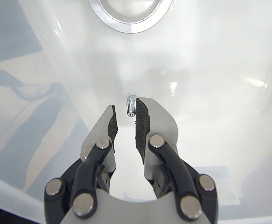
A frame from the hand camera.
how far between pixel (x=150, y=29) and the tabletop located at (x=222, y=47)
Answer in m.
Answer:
~0.057 m
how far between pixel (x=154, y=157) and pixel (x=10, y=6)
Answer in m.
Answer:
~0.139 m
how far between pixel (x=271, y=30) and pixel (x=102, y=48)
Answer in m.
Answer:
~0.127 m
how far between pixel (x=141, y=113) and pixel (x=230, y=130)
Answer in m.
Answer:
~0.127 m
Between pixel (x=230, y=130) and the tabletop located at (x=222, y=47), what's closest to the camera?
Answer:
The tabletop located at (x=222, y=47)
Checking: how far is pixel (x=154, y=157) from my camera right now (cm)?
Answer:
~8.2 cm
